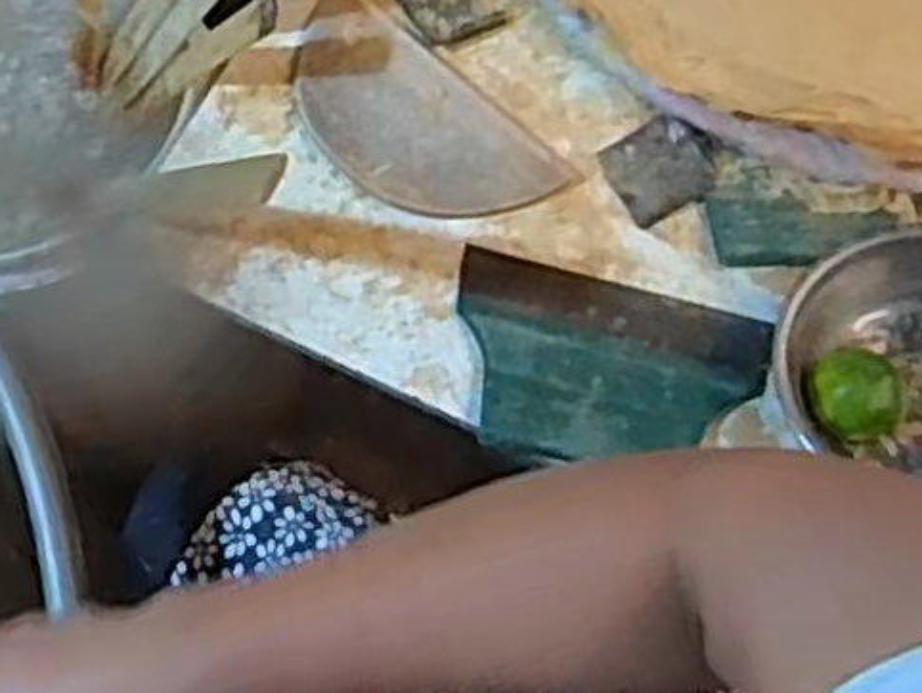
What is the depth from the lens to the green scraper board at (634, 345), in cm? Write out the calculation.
Edge pixels: (458, 305), (764, 385)
Physical size across the line of sight ~ 19.1 cm
Size in pixels = sqrt((764 - 458)**2 + (385 - 305)**2) = 316 px
Focal length ~ 1220 px
Distance = focal length * physical size / size in pixels = 1220 * 19.1 / 316 = 73.7 cm
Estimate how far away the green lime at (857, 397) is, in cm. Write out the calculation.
Edge pixels: (857, 345), (857, 447)
Physical size across the line of sight ~ 5.9 cm
Size in pixels = 447 - 345 = 102 px
Distance = focal length * physical size / size in pixels = 1220 * 5.9 / 102 = 70.6 cm
